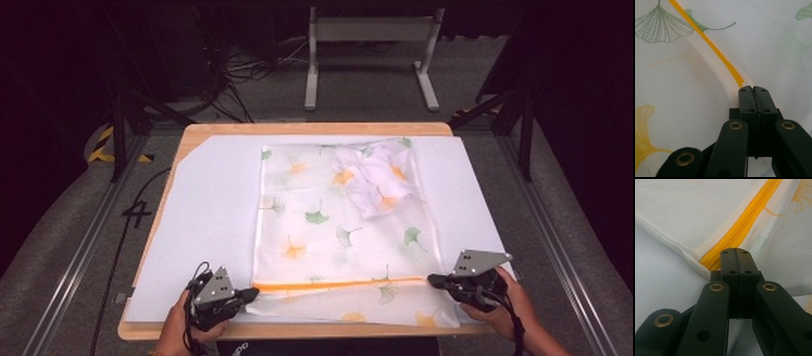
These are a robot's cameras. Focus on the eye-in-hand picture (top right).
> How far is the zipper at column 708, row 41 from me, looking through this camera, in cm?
around 16.6 cm
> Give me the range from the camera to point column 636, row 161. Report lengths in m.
around 0.123 m
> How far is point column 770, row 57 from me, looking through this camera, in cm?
around 15.3 cm
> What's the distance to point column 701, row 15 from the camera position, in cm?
around 17.6 cm
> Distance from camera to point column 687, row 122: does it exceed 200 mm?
no
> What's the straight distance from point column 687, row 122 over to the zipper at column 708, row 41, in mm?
around 84 mm
